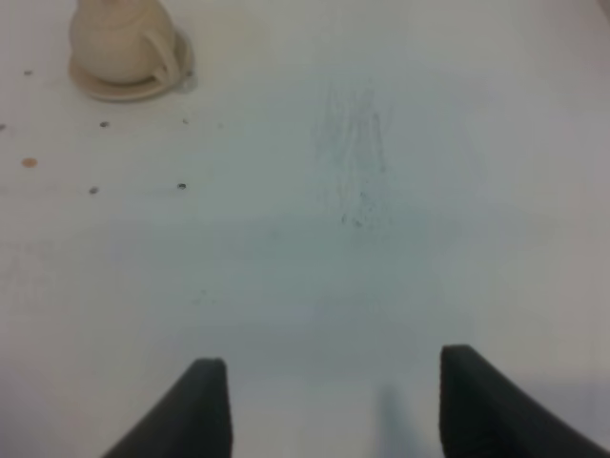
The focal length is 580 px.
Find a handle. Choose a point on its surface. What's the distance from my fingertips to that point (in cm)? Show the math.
Where the fingertips would meet: at (319, 374), depth ≈ 12.0 cm
Handle: at (168, 73), depth ≈ 50.1 cm
Ahead = object depth - fingertip depth = 50.1 - 12.0 = 38.1 cm
Right of the fingertips ≈ -12.2 cm
Down from the fingertips ≈ -16.4 cm
Distance = sqrt(ahead^2 + right^2 + down^2) = sqrt(38.1^2 + (-12.2)^2 + (-16.4)^2) = 43.2 cm
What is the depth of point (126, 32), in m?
0.47
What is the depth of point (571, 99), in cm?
51.2
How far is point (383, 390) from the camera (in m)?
0.36
